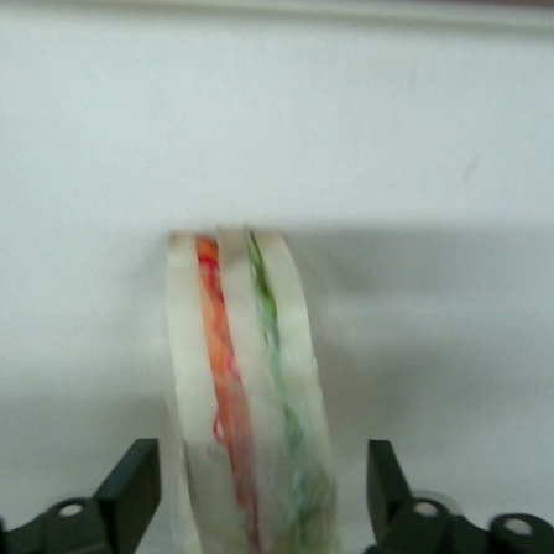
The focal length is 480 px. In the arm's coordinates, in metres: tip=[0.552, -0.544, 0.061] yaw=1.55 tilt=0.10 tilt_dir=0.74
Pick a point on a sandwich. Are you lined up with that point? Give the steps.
Sandwich: pixel (250, 433)
Where the gripper would land: (265, 456)
Offset right in the image ~ -0.004 m
Offset up in the image ~ 0.014 m
Image right, in the arm's axes = (cos(yaw), sin(yaw)) = (cos(1.55), sin(1.55)) = (0.021, 1.000)
Image up, in the arm's axes = (-sin(yaw), cos(yaw)) = (-1.000, 0.021)
Move = offset right * image right + offset up * image up = -0.004 * (0.021, 1.000) + 0.014 * (-1.000, 0.021) = (-0.014, -0.004) m
Goal = tip + move = (0.552, -0.544) + (-0.014, -0.004) = (0.538, -0.548) m
Distance to move = sqrt((-0.014)**2 + (-0.004)**2) = 0.015 m
Lined up (within 0.02 m)? 0.015 < 0.02, so yes
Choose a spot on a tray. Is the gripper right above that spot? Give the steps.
Tray: pixel (51, 149)
Where the gripper would land: (265, 456)
Offset right in the image ~ -0.080 m
Offset up in the image ~ 0.104 m
Image right, in the arm's axes = (cos(yaw), sin(yaw)) = (cos(1.55), sin(1.55)) = (0.021, 1.000)
Image up, in the arm's axes = (-sin(yaw), cos(yaw)) = (-1.000, 0.021)
Move = offset right * image right + offset up * image up = -0.080 * (0.021, 1.000) + 0.104 * (-1.000, 0.021) = (-0.106, -0.078) m
Goal = tip + move = (0.552, -0.544) + (-0.106, -0.078) = (0.446, -0.622) m
Distance to move = sqrt((-0.106)**2 + (-0.078)**2) = 0.132 m
Lined up (within 0.02 m)? 0.132 >= 0.02, so no
